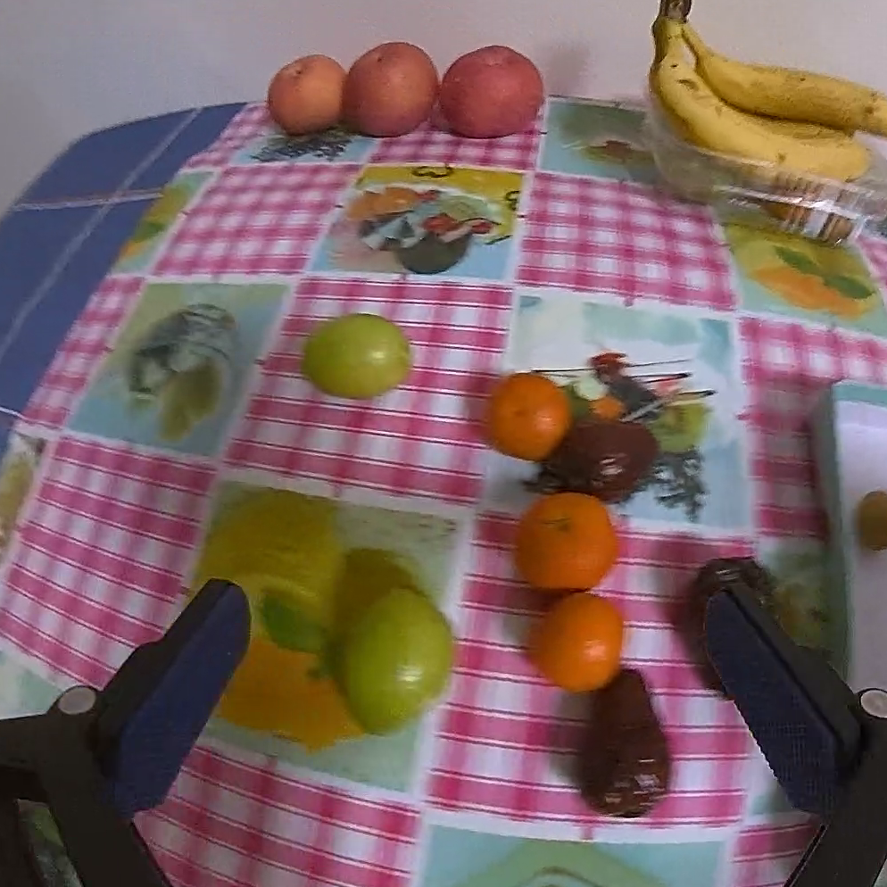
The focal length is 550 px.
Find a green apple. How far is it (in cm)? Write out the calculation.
Location: (356, 356)
Edge pixels: (302, 356), (410, 356)
Apparent span = 410 - 302 = 108 px
Actual span: about 4.9 cm
Distance from the camera = focal length * actual span / apparent span = 550 * 4.9 / 108 = 25.0 cm
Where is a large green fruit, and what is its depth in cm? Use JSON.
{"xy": [396, 654], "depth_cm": 16.5}
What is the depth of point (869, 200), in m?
0.263
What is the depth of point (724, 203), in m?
0.309
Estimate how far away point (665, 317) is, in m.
0.269
